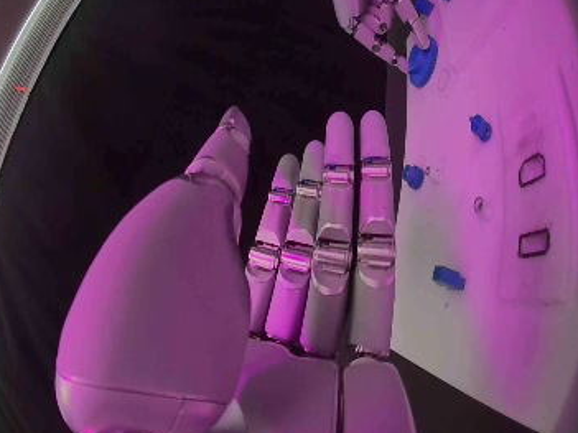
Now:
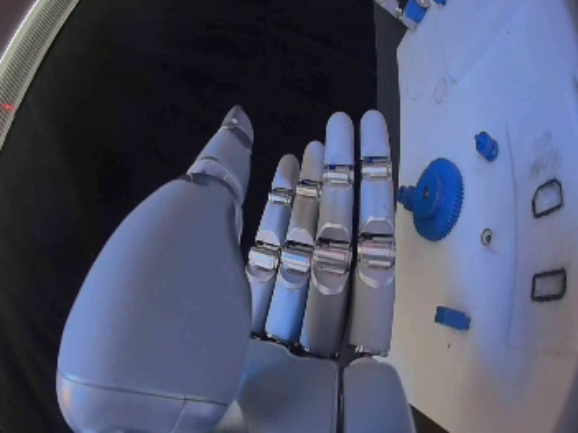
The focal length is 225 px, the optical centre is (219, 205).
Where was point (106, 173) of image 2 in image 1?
[119, 153]
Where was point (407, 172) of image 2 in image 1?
[412, 152]
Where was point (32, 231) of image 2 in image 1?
[44, 210]
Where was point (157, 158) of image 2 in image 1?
[170, 139]
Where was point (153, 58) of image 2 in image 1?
[166, 41]
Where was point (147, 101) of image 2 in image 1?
[160, 83]
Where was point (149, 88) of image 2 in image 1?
[162, 70]
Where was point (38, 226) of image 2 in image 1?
[51, 205]
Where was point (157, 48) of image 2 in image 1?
[169, 32]
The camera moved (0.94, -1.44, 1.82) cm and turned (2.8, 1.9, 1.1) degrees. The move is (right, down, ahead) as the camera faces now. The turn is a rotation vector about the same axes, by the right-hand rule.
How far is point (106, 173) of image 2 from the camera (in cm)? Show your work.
Match in image 1: (119, 153)
Lens distortion: too large to triangulate
Depth by eye ≈ 61.7 cm
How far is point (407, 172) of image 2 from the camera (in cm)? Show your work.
Match in image 1: (412, 152)
Lens distortion: too large to triangulate
Depth by eye ≈ 21.1 cm
